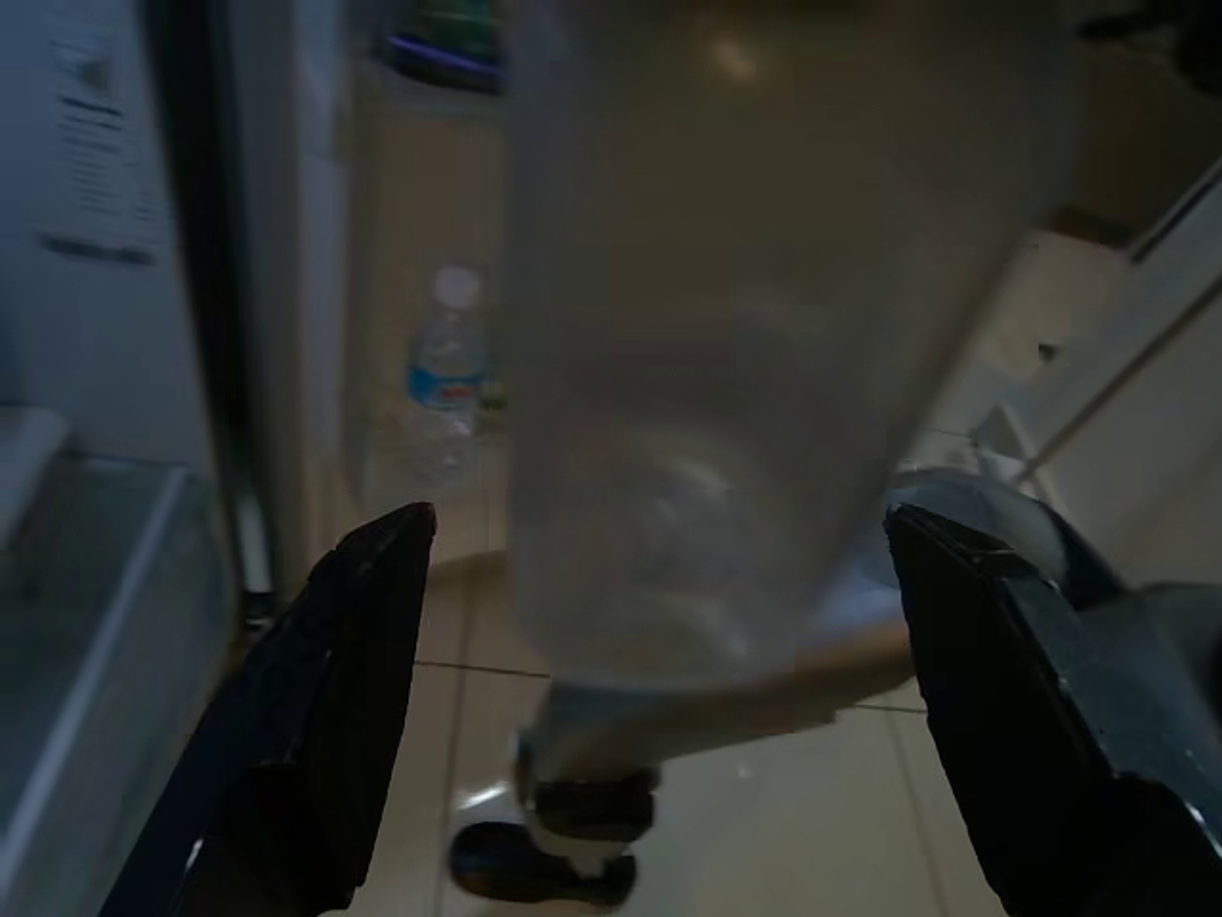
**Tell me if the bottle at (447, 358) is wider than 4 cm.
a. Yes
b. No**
a. Yes

